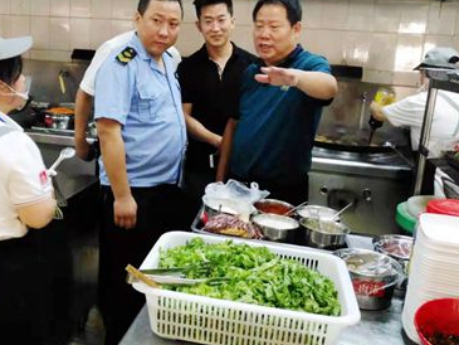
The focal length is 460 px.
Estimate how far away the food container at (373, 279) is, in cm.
121.4
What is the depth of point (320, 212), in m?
1.68
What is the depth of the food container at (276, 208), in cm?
173.0
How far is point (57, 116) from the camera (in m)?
3.52
